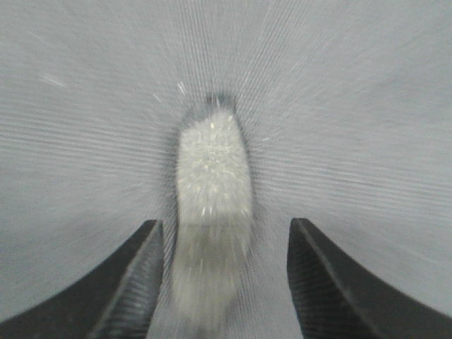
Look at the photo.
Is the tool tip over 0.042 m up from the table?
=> Yes.
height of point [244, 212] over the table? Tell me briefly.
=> Measured up from the table, point [244, 212] is at 0.000 m.
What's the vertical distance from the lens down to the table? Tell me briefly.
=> The camera is 0.190 m above the table.
